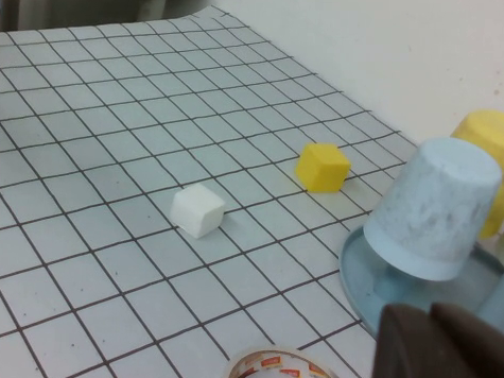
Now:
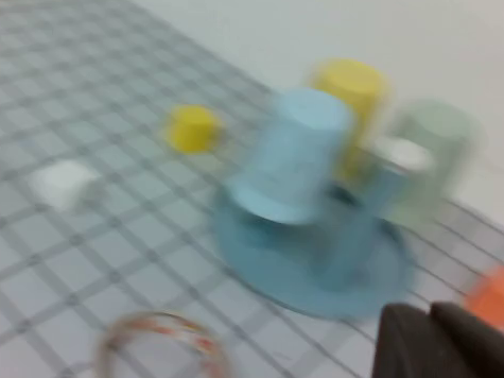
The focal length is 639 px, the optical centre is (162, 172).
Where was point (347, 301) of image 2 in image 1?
hidden
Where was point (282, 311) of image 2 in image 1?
hidden
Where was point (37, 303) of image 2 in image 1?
[166, 325]
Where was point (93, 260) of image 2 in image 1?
[221, 289]
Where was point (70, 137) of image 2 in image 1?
[199, 163]
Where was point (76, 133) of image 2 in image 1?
[205, 159]
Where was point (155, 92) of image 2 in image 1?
[283, 126]
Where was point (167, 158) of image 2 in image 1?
[294, 194]
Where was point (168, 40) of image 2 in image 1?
[296, 75]
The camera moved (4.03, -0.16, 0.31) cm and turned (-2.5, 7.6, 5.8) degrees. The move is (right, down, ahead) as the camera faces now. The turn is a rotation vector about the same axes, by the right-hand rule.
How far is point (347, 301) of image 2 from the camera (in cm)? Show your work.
Same point in image 1: hidden, so can't triangulate
Depth ≈ 52.4 cm
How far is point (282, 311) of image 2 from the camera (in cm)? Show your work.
Same point in image 1: hidden, so can't triangulate
Depth ≈ 50.1 cm
